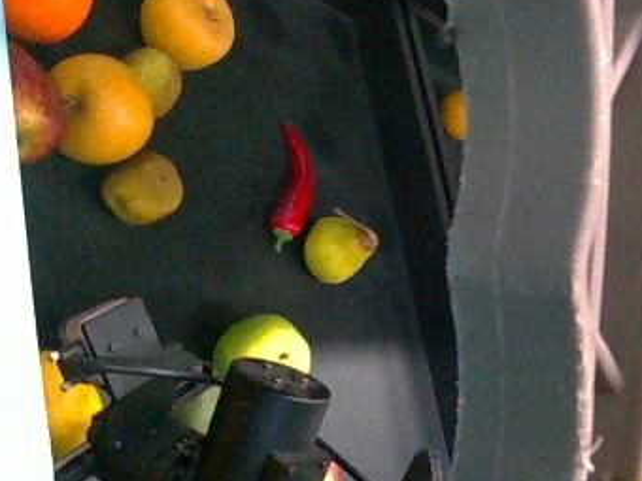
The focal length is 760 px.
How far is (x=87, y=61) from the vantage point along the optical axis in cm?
59.7

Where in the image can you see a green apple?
(263, 348)

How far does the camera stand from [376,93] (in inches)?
42.36

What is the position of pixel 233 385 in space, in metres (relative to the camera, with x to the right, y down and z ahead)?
(-0.044, 0.075, 0.387)

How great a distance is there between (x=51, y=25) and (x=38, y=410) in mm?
418

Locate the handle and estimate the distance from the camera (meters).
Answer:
(565, 195), 0.056 meters

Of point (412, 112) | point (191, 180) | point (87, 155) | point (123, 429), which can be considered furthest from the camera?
point (412, 112)

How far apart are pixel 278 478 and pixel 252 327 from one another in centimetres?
29.1

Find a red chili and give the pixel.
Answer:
(297, 183)

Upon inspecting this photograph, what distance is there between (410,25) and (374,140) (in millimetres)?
200

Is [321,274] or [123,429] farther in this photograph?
[321,274]

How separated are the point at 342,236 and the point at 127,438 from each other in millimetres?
432

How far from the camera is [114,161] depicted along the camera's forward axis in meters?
0.609

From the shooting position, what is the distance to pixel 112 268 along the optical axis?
24.34 inches

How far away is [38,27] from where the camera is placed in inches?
23.18

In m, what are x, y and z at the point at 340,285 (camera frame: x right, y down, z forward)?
(0.024, 0.053, 0.862)

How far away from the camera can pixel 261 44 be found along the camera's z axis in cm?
88.7

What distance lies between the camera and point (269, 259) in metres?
0.776

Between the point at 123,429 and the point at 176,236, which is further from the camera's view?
the point at 176,236

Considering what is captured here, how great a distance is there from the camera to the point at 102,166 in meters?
0.647
